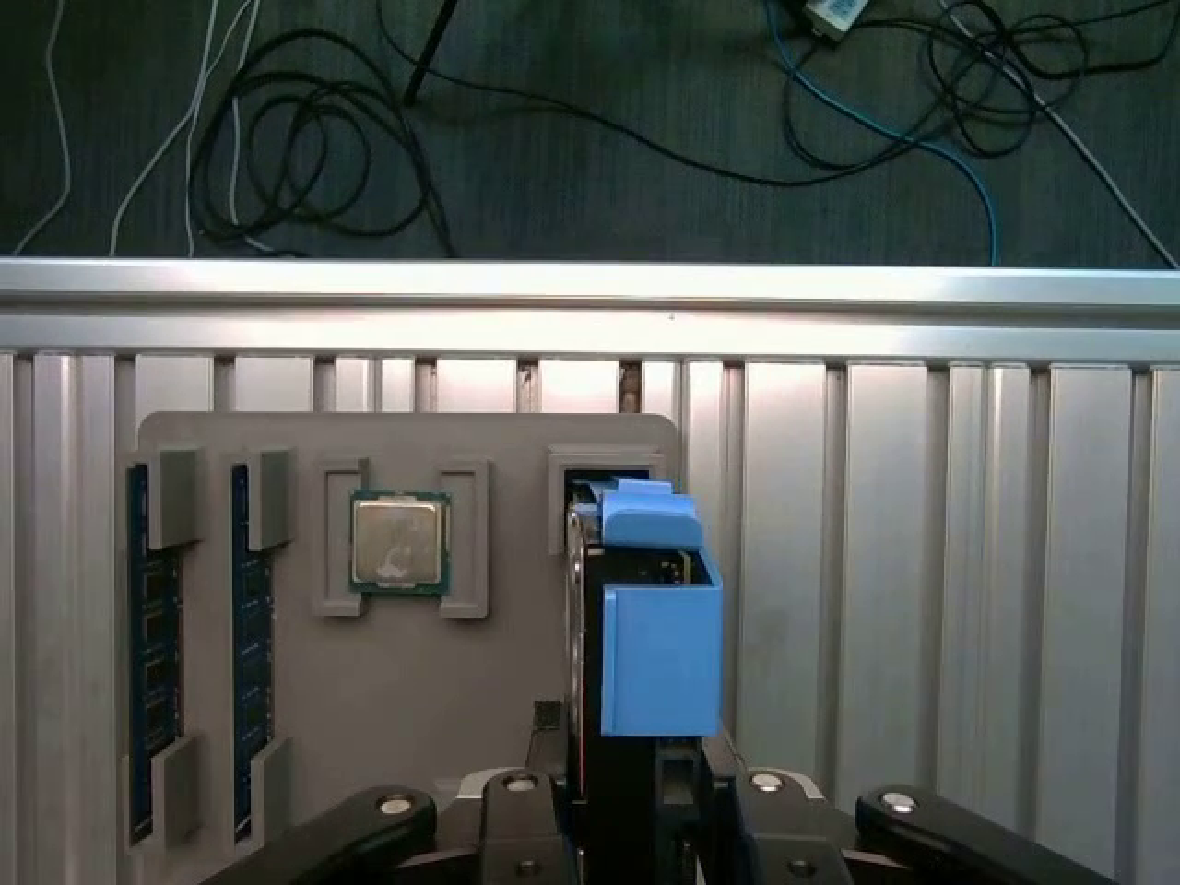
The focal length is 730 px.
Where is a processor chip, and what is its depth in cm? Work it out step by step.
Position in the image: (399, 526)
Endpoints: (399, 591), (401, 492)
Size in pixels = √((401 - 399)² + (591 - 492)²) = 99 px
True size ≈ 3.7 cm
Depth = focal length × true size / size in pixels = 730 × 3.7 / 99 = 27.3 cm
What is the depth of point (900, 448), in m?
0.28
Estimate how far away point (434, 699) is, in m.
0.28
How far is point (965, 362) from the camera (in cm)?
28.2
